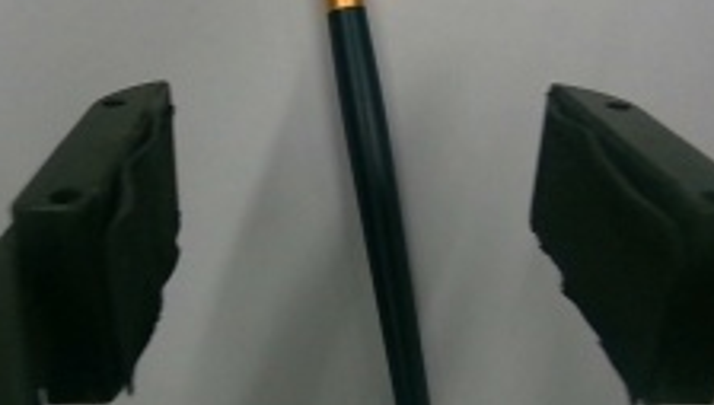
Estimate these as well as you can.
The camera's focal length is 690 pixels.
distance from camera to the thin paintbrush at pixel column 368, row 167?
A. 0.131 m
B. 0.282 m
A
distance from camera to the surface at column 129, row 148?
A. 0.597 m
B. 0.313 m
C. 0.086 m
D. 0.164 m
C
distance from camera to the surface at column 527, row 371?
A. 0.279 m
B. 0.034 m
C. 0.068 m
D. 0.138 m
D
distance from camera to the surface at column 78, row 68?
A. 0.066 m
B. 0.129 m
B
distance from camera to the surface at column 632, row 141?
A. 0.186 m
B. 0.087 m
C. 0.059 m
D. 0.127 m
B
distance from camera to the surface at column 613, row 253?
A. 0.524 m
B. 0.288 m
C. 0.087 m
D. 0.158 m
C
